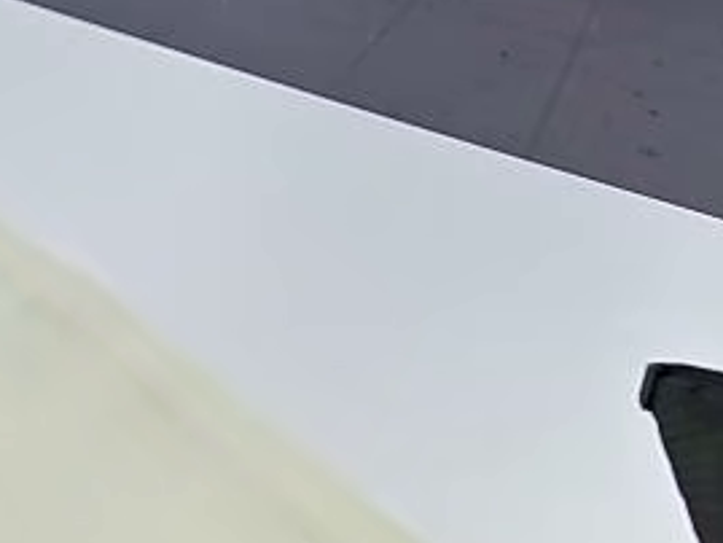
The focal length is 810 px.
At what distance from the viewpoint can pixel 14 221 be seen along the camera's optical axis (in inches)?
10.67

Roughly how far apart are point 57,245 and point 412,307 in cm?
12.0

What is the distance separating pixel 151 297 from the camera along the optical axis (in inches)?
10.01

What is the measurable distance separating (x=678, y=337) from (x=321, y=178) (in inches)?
5.44

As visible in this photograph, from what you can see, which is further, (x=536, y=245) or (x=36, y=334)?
(x=536, y=245)

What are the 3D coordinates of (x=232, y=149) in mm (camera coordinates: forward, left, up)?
(326, 52, 49)

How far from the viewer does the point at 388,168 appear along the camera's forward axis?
0.334 metres

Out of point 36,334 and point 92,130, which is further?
point 92,130

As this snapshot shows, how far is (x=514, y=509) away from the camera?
0.709 feet

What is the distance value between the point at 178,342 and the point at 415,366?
0.073 m

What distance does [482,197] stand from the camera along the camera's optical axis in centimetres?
32.9

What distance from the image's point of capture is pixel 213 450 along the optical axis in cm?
21.3

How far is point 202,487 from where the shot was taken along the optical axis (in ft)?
0.665

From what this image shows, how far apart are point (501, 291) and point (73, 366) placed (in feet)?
0.475

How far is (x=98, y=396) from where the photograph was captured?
0.719 feet

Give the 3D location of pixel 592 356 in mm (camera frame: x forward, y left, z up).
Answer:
(268, -72, -27)

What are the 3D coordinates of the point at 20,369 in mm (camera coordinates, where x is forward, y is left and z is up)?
(222, 97, -28)

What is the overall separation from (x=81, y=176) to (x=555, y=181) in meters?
0.188

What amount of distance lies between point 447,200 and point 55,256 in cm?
14.9

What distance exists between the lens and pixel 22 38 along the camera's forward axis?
0.370 meters
